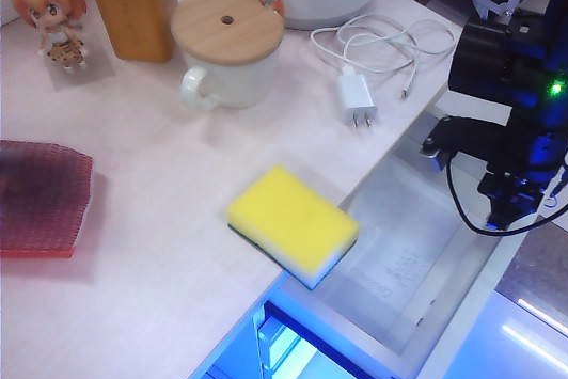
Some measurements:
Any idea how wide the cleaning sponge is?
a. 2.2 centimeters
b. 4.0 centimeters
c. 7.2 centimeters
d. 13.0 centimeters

c.

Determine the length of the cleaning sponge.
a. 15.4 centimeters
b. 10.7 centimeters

b.

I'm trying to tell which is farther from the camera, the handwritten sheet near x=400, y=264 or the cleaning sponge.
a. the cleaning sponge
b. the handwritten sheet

b.

